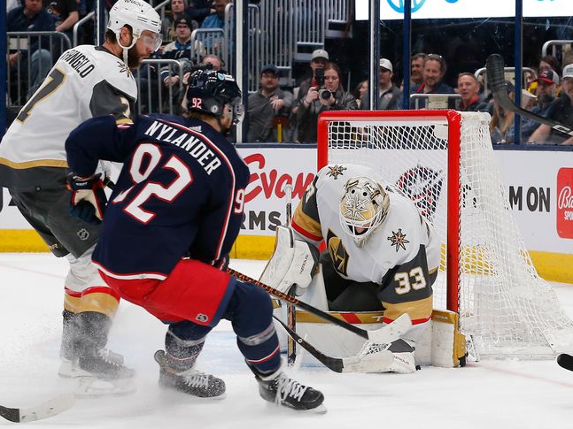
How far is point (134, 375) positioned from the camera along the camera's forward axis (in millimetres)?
6604

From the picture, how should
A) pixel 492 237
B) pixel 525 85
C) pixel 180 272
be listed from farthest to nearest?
pixel 525 85, pixel 492 237, pixel 180 272

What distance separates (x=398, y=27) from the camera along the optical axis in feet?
56.2

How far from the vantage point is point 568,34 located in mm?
15725

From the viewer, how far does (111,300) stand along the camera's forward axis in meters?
6.67

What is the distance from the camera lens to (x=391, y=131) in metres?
8.59

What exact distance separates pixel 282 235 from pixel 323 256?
0.41 meters

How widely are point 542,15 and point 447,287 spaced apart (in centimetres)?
882

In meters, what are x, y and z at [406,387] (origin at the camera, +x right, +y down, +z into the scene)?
(0.37, 0.54, 6.65)

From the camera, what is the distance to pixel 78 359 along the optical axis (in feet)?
21.9

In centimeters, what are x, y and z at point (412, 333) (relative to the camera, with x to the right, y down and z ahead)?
(42, 40, 713)

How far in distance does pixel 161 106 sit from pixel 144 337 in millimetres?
7803

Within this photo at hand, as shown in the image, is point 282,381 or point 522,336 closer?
point 282,381

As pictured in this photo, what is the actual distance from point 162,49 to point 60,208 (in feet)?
32.2

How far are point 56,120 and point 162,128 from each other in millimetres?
1321

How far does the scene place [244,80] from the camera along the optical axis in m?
14.2

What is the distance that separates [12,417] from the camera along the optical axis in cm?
557

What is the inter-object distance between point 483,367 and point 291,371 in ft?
2.42

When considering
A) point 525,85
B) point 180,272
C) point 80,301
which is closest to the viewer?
point 180,272

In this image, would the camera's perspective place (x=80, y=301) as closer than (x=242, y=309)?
No

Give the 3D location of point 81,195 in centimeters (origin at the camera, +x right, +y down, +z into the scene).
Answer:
(-57, -5, 598)

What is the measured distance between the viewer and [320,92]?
49.8ft

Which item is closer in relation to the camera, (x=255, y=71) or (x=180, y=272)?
(x=180, y=272)
